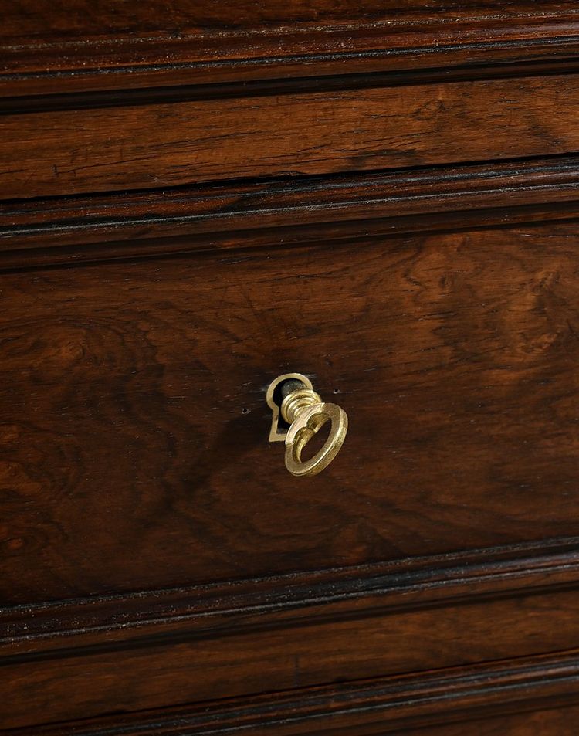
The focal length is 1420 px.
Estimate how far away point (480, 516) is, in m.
0.572
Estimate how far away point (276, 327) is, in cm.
53.3
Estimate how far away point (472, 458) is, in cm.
56.1
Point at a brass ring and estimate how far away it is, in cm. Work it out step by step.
Location: (306, 433)
Opposite edges: (292, 474), (336, 404)
Size in pixels = √((336 - 292)² + (474 - 404)²) = 83 px
Real size ≈ 2.9 cm
Depth = focal length × real size / size in pixels = 1420 × 2.9 / 83 = 49.6 cm
